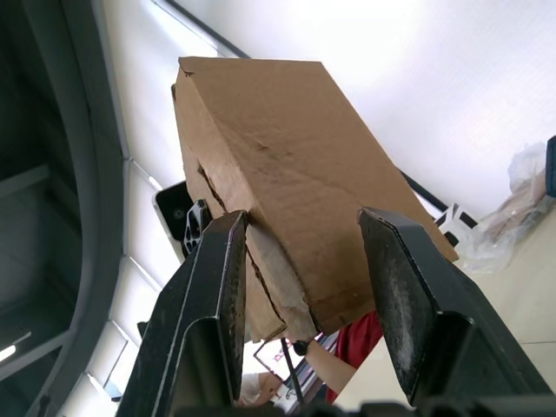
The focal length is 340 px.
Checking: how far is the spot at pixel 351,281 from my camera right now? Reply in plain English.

Estimated at 97mm.

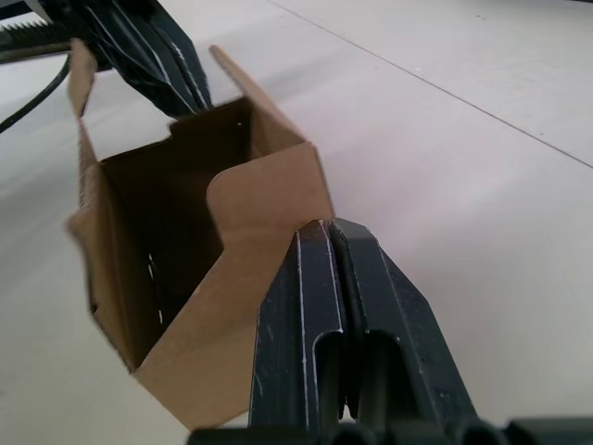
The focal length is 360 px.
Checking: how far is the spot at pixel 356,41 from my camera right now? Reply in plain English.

Estimated at 348mm.

